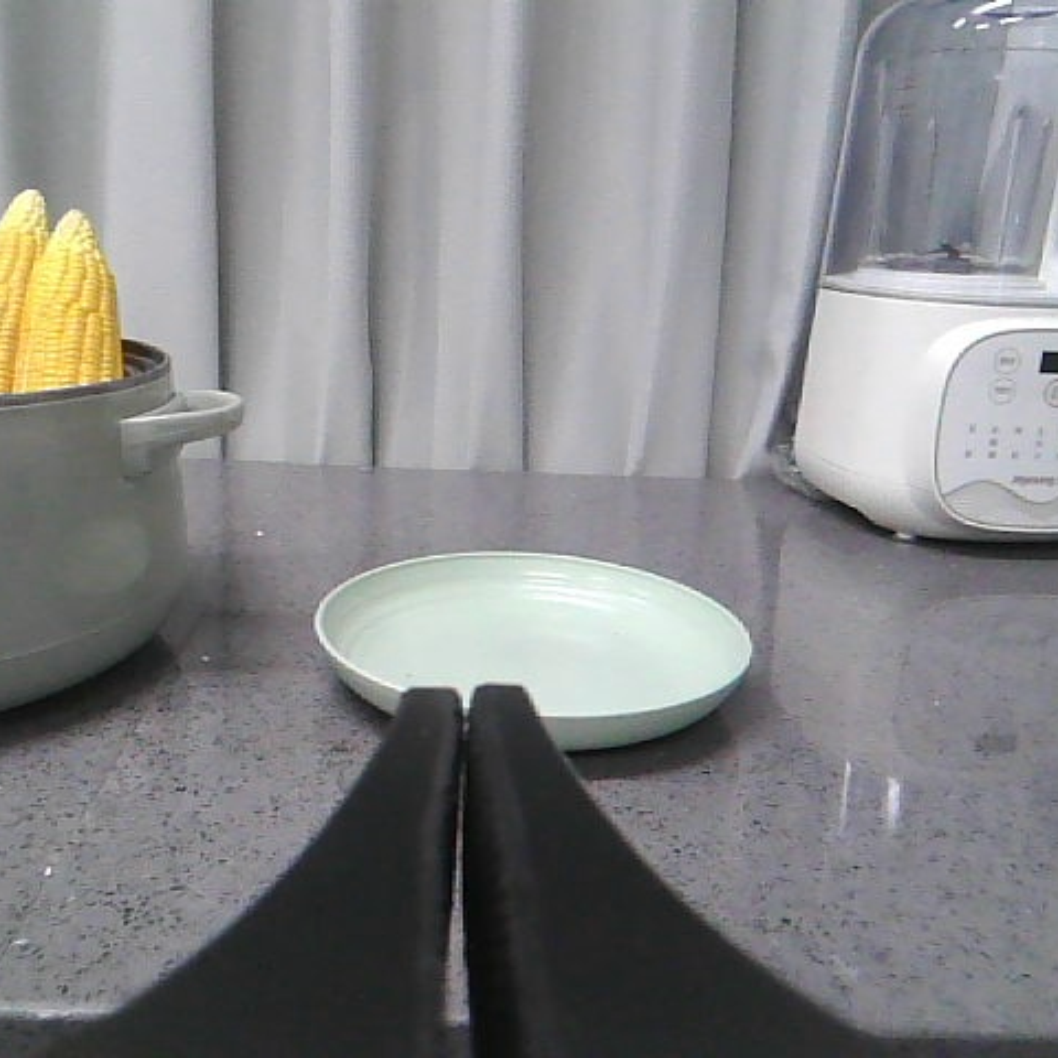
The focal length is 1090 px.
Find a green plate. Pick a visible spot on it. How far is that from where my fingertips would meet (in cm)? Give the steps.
Where the fingertips would meet: at (466, 765), depth: about 12.0 cm
Green plate: at (624, 655), depth: about 52.0 cm
Forward = object depth - fingertip depth = 52.0 - 12.0 = 40.0 cm
Right of the fingertips: about 7.6 cm
Down from the fingertips: about 4.7 cm
Distance = sqrt(forward^2 + right^2 + down^2) = sqrt(40.0^2 + 7.6^2 + 4.7^2) = 41.0 cm
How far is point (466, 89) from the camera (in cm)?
83.9
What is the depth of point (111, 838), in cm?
36.9
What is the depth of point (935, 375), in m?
0.70
